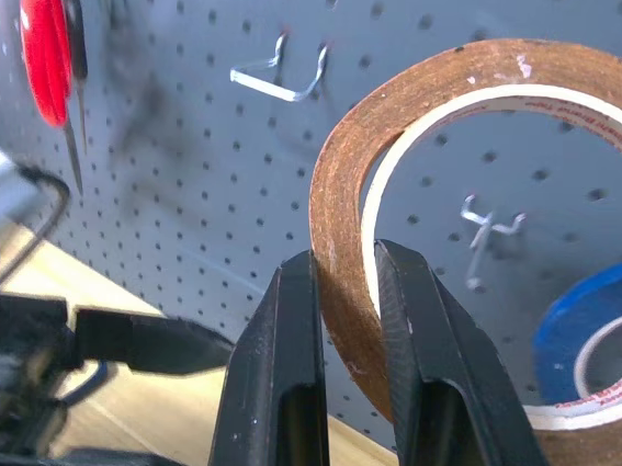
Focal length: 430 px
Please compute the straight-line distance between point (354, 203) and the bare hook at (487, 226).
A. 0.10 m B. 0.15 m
B.
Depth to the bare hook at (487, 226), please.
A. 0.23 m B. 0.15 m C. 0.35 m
A.
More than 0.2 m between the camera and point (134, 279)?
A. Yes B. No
A.
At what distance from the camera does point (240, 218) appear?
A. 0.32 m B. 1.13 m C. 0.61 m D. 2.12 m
A.
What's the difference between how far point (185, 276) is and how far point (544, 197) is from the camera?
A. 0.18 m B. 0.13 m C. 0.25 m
A.
